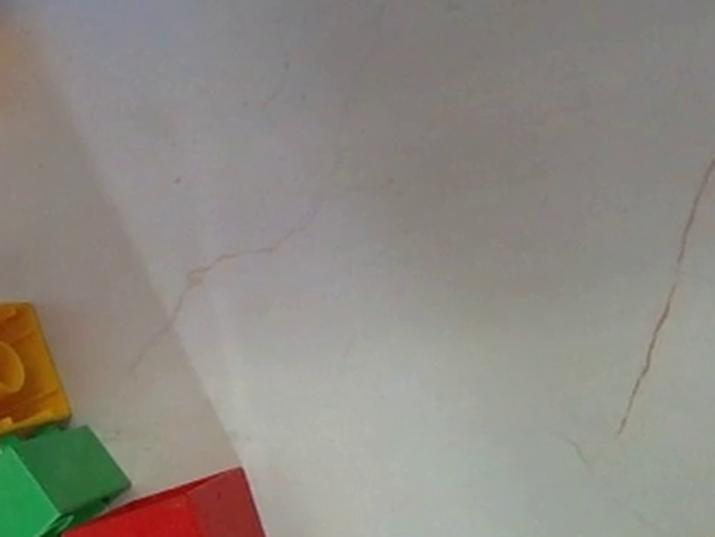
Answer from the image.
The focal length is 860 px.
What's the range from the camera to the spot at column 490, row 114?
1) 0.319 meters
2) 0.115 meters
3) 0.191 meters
3
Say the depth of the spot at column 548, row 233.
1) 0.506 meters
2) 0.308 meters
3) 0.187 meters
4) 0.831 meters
3
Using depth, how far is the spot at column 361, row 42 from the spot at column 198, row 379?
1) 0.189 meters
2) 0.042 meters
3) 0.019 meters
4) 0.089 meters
4
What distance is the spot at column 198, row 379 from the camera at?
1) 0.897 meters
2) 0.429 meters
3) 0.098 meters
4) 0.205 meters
4
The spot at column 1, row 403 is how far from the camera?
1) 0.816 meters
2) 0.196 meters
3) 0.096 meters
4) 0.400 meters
2
